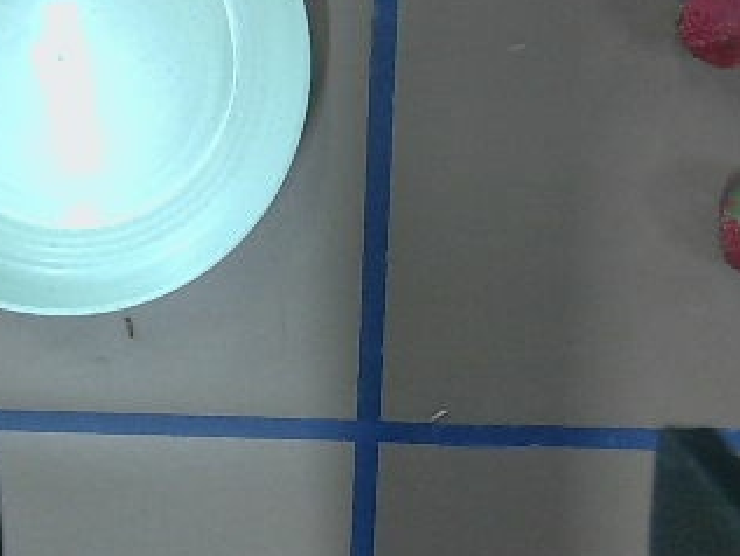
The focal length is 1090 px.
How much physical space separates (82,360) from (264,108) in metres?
0.136

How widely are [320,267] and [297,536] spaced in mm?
124

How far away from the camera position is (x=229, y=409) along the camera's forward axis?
467 mm

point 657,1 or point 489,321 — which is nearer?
point 657,1

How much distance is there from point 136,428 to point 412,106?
180mm

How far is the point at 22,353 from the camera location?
0.454 m

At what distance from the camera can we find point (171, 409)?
466 mm

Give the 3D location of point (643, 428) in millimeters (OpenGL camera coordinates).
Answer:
(113, -62, -479)

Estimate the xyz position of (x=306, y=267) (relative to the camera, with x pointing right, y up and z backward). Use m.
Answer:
(-0.026, 0.004, -0.448)

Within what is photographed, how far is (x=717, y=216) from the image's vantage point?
1.480 feet

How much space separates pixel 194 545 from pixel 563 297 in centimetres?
19.3

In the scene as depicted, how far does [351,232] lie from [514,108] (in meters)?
0.081

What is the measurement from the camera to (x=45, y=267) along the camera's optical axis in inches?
16.82

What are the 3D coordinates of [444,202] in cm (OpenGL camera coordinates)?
(3.0, 3.1, -44.3)

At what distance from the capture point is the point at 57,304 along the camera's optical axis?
1.388ft

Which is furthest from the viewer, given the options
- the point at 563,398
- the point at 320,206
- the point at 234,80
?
the point at 563,398

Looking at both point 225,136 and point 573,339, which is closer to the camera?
point 225,136

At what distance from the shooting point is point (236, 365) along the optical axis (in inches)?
18.14

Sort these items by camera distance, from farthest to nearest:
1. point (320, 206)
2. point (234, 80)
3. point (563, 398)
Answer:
point (563, 398) > point (320, 206) > point (234, 80)

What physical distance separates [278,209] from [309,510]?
0.136m

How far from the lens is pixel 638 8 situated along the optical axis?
0.422 metres

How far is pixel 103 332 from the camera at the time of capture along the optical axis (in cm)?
45.3
